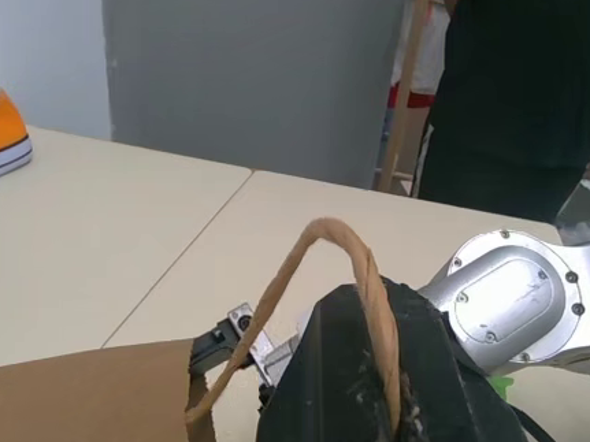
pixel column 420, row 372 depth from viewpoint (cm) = 6.2
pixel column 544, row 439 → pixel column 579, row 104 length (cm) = 73.6
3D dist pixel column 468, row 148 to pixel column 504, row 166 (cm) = 6.7
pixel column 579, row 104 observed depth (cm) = 86.5
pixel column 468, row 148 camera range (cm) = 90.7
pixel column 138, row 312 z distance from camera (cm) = 42.5
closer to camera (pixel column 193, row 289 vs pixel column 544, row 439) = pixel column 544, row 439
